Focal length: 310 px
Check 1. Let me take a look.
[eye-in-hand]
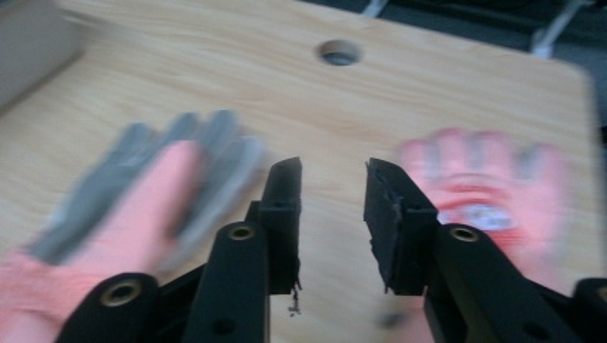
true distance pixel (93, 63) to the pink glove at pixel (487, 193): 39.0 centimeters
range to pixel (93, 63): 33.3 centimeters
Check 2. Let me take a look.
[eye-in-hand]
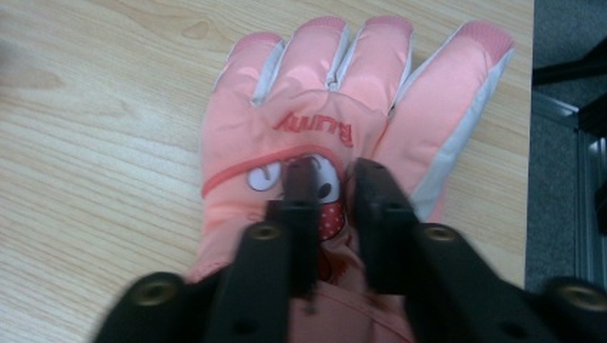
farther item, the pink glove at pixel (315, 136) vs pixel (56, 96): pixel (56, 96)
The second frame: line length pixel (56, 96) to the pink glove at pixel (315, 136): 12.5 centimeters
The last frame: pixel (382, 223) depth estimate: 7.4 centimeters
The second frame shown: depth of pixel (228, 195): 10.0 centimeters
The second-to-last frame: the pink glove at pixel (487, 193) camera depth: 19.1 centimeters
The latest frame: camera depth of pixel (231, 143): 10.5 centimeters
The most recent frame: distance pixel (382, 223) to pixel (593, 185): 116.0 centimeters
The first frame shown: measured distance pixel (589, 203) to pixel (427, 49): 21.3 centimeters
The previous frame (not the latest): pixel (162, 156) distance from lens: 19.6 centimeters
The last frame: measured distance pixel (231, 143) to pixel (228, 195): 1.8 centimeters
